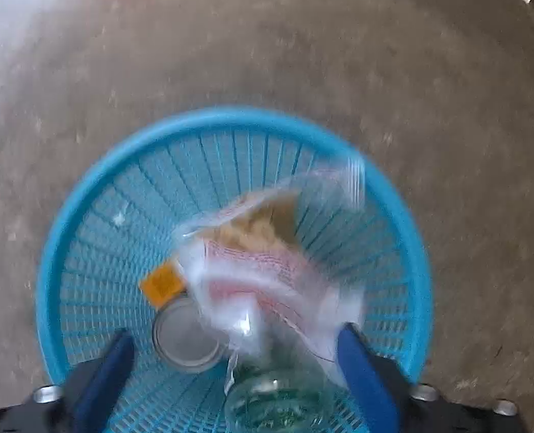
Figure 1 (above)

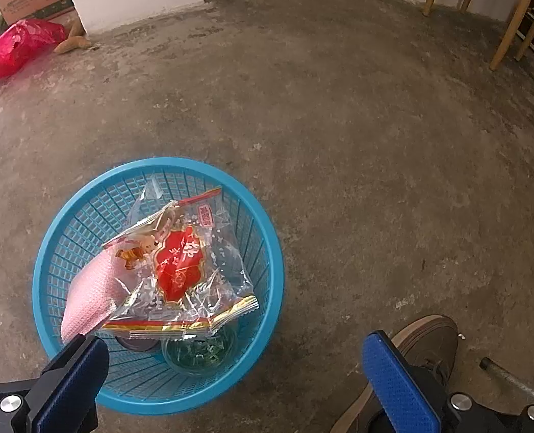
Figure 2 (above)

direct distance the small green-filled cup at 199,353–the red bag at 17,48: 110 centimeters
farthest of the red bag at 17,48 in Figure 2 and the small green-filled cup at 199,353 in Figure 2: the red bag
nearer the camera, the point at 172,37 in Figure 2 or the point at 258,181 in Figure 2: the point at 258,181 in Figure 2
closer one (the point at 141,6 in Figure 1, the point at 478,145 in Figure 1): the point at 478,145 in Figure 1
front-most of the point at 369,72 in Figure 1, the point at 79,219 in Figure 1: the point at 79,219 in Figure 1
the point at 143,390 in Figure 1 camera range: 21 centimeters
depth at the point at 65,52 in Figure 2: 76 centimeters
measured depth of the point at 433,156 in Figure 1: 44 centimeters
